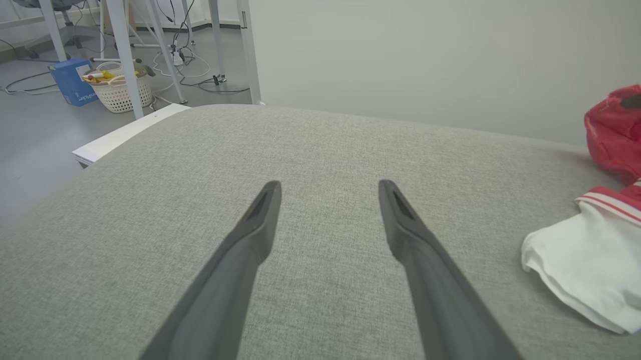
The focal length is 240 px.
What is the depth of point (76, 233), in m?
0.190
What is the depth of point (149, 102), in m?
1.193
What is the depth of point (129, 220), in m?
0.199
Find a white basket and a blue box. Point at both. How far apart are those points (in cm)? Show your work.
White basket: at (112, 93), depth ≈ 105.4 cm
Blue box: at (67, 70), depth ≈ 108.2 cm
Difference across the image ≈ 28.7 cm
Depth difference = 108.2 − 105.4 = 2.8 cm
Total distance = √(difference across the image² + depth difference²) = √(28.7² + 2.8²) = 28.8 cm
